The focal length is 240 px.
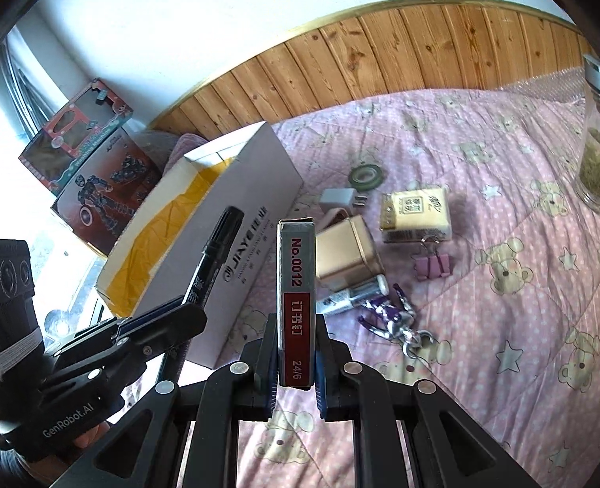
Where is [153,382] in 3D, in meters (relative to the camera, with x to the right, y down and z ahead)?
(-0.217, 0.202, 0.268)

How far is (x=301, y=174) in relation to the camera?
0.407m

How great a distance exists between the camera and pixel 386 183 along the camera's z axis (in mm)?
301

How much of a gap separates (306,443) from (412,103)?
569mm

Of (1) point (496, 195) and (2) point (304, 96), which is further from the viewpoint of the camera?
(2) point (304, 96)

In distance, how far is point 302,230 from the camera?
0.093m

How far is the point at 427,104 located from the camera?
0.382 metres

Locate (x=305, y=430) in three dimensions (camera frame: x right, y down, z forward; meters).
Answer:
(0.006, 0.160, 0.165)

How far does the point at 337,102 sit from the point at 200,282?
1.897 feet

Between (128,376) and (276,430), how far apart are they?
0.509 ft

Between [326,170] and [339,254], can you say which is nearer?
[339,254]

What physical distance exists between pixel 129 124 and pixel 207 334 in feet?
3.478

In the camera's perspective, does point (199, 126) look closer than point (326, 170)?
No

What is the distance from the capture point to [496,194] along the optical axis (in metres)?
0.210

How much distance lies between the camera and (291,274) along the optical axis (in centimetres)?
9.2

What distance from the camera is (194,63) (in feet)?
1.732

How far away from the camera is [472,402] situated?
0.120 metres

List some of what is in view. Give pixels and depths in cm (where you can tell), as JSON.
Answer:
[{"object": "white plug", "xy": [340, 200], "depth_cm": 29.3}, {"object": "tissue pack", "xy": [415, 215], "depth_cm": 22.2}, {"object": "glass jar", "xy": [595, 156]}, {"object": "staple box", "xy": [297, 295], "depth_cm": 9.2}, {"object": "pink binder clip", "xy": [433, 265], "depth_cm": 19.9}, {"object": "gold tin", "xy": [348, 253], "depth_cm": 19.6}]
